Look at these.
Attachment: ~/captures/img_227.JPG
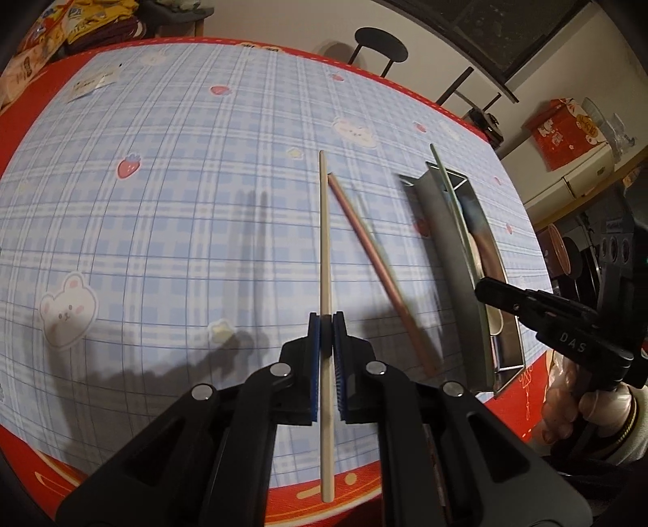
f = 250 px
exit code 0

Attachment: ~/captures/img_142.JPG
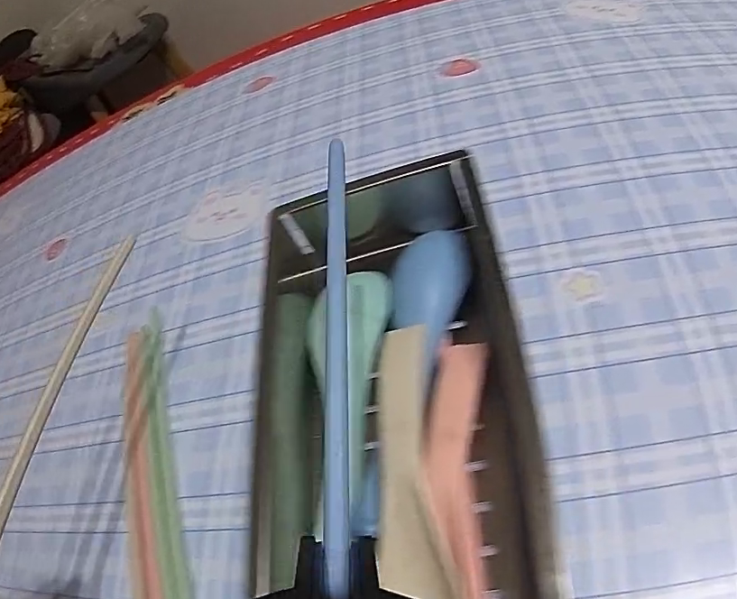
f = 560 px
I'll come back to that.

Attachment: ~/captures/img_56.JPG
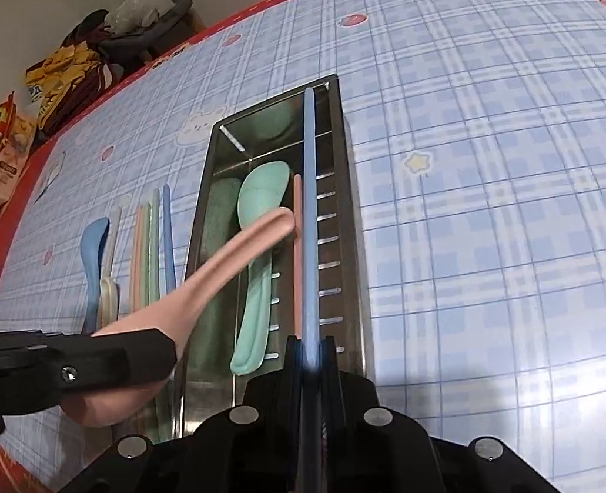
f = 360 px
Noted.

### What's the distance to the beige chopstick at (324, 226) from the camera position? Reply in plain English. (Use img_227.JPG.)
The camera is 14.8 cm from the beige chopstick at (324, 226).

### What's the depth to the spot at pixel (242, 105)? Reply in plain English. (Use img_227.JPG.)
Estimated at 25.0 cm.

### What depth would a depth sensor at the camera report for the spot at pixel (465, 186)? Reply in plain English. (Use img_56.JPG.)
Depth: 18.4 cm.

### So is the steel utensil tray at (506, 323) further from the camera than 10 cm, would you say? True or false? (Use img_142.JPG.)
true

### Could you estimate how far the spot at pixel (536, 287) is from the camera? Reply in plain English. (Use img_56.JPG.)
Looks like 14.3 cm.

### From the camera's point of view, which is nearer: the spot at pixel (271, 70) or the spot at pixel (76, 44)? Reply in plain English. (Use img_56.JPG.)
I'd say the spot at pixel (271, 70).

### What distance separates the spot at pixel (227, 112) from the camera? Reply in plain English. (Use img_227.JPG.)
The camera is 23.6 cm from the spot at pixel (227, 112).

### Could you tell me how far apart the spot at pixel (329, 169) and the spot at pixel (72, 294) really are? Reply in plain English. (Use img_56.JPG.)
They're about 30.5 cm apart.

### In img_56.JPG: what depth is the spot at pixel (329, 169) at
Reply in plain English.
18.1 cm from the camera.

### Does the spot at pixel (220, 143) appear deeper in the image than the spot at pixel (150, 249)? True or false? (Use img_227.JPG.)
true

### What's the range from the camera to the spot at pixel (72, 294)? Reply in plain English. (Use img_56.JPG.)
Roughly 32.1 cm.

